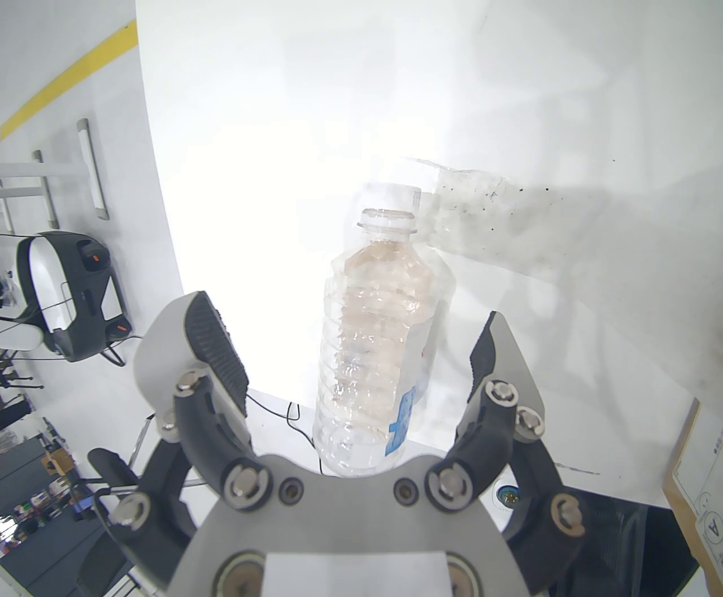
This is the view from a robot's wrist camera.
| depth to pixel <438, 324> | 18 cm |
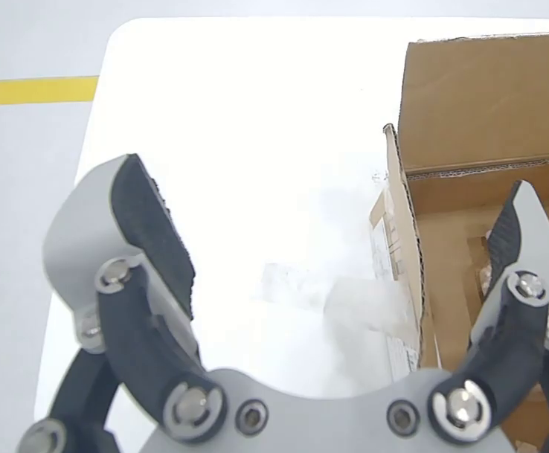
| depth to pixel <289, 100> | 50 cm |
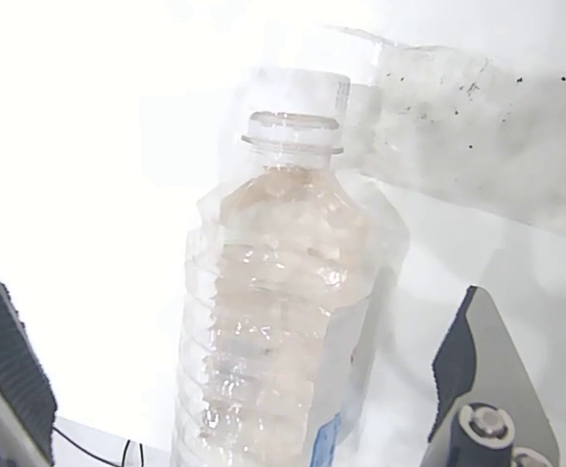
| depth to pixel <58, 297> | 24 cm |
